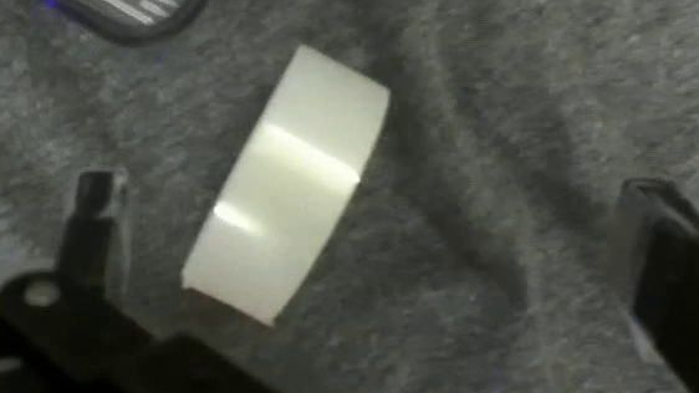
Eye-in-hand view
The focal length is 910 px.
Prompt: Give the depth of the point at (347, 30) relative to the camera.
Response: about 8.4 inches

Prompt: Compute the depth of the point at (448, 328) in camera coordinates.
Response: about 8.5 inches

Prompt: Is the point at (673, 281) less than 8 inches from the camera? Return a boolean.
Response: true

